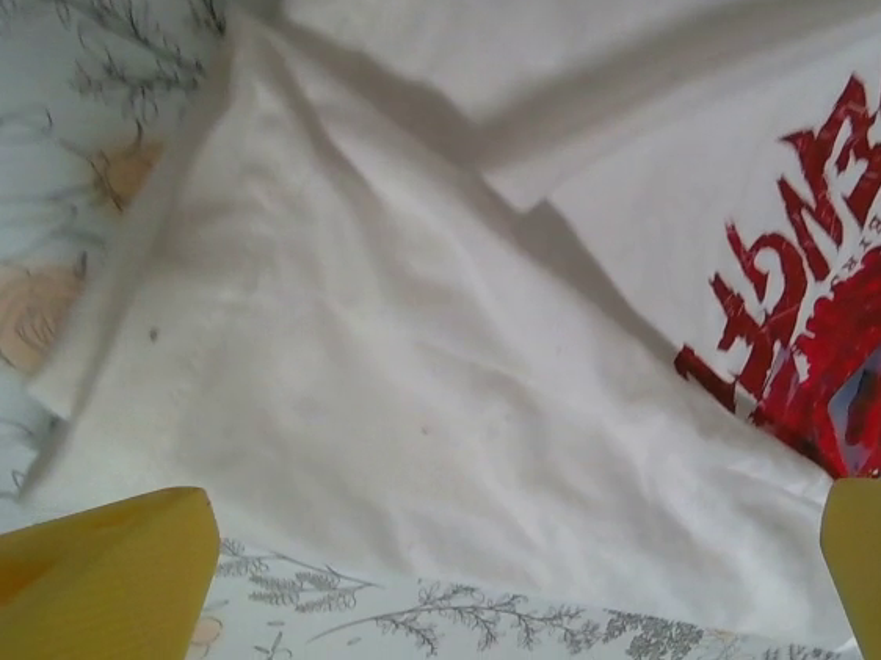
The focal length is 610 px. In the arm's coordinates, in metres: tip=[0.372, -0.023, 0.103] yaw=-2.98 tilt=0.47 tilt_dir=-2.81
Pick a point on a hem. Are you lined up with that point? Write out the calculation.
Hem: at (455, 576)
Going straight down, the gripper lands at: (371, 310)
Offset right in the picture ≈ 0.019 m
Offset up in the picture ≈ -0.108 m
Picture right, in the arm's axes = (cos(yaw), sin(yaw)) = (cos(-2.98), sin(-2.98)) = (-0.987, -0.161)
Picture up, in the arm's axes = (-sin(yaw), cos(yaw)) = (0.161, -0.987)
Move = offset right × picture right + offset up × picture up = 0.019 × (-0.987, -0.161) + (-0.108) × (0.161, -0.987) = (-0.036, 0.104) m
Target = tip + move = (0.372, -0.023) + (-0.036, 0.104) = (0.336, 0.081) m
Distance to move = √((-0.036)² + 0.104²) = 0.110 m
Lined up (within 0.02 m)? 0.110 ≥ 0.02, so no
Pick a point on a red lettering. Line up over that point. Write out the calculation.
Red lettering: at (815, 256)
Going straight down, the gripper lands at: (371, 310)
Offset right in the picture ≈ 0.172 m
Offset up in the picture ≈ -0.011 m (measured parallel to the ground, though from here the point appears above the landing spot)
Picture right, in the arm's axes = (cos(yaw), sin(yaw)) = (cos(-2.98), sin(-2.98)) = (-0.987, -0.161)
Picture up, in the arm's axes = (-sin(yaw), cos(yaw)) = (0.161, -0.987)
Move = offset right × picture right + offset up × picture up = 0.172 × (-0.987, -0.161) + (-0.011) × (0.161, -0.987) = (-0.172, -0.017) m
Target = tip + move = (0.372, -0.023) + (-0.172, -0.017) = (0.200, -0.040) m
Distance to move = √((-0.172)² + (-0.017)²) = 0.173 m
Lined up to begin with (within 0.02 m)? 0.173 ≥ 0.02, so no
